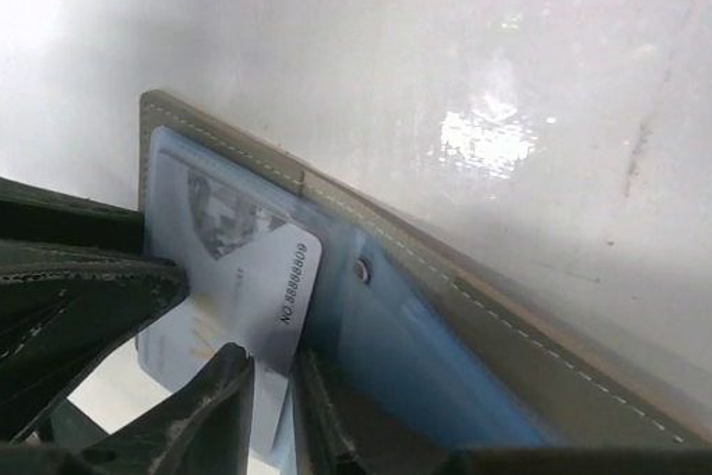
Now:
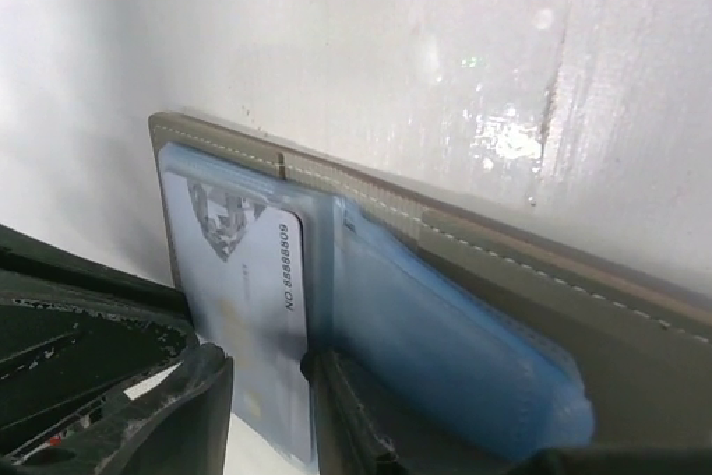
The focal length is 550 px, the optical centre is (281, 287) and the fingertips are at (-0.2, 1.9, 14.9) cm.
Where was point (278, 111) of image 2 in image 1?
[302, 132]
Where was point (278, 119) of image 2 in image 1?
[301, 139]
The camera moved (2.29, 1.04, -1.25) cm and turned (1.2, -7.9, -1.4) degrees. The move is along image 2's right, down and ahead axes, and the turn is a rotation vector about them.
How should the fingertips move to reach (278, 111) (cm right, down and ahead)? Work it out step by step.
Match in image 1: (302, 132)
Lens distortion: small
Corrected for the turn = (302, 132) rotated by (-1.2, 7.9, 1.4) degrees = (382, 144)
Parallax in x = 382 - 278 = 104 px
Pixels from centre = 382 - 281 = 101 px
Depth = (focal length × move right - pixels from centre × move ahead) / parallax = (550 × 2.29 - 101 × (-1.25)) / 104 = (1259.5 - (-126.25)) / 104 = 1385.75 / 104 = 13.3 cm
Right of the camera = (x - centre x) × depth / focal length = (278 - 281) × 13.3 / 550 = -0.1 cm
Down from the camera = (y - centre y) × depth / focal length = (111 - 287) × 13.3 / 550 = -4.3 cm
Offset = (right, down, depth) - fingertips = (-0.1, -4.3, 13.3) - (-0.2, 1.9, 14.9) = (0.1, -6.2, -1.6) cm
Between the fingers? no
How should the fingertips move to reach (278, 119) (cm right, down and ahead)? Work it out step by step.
Match in image 1: (301, 139)
Lens distortion: small
Corrected for the turn = (301, 139) rotated by (-1.2, 7.9, 1.4) degrees = (381, 151)
Parallax in x = 381 - 278 = 103 px
Pixels from centre = 381 - 281 = 100 px
Depth = (focal length × move right - pixels from centre × move ahead) / parallax = (550 × 2.29 - 100 × (-1.25)) / 103 = (1259.5 - (-125)) / 103 = 1384.5 / 103 = 13.4 cm
Right of the camera = (x - centre x) × depth / focal length = (278 - 281) × 13.4 / 550 = -0.1 cm
Down from the camera = (y - centre y) × depth / focal length = (119 - 287) × 13.4 / 550 = -4.1 cm
Offset = (right, down, depth) - fingertips = (-0.1, -4.1, 13.4) - (-0.2, 1.9, 14.9) = (0.1, -6.0, -1.5) cm
Between the fingers? no
